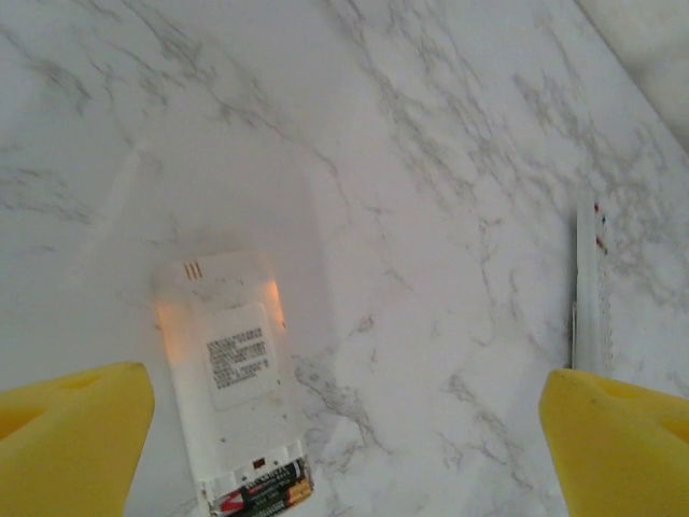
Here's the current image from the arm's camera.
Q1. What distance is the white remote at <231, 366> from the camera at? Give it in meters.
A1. ~0.185 meters

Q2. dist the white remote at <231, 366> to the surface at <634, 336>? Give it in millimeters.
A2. ~453 millimeters

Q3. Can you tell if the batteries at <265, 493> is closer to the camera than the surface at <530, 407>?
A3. Yes

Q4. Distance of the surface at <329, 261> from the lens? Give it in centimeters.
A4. ~24.2 centimeters

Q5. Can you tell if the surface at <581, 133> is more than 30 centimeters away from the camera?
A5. Yes

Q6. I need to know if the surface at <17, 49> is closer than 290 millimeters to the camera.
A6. Yes

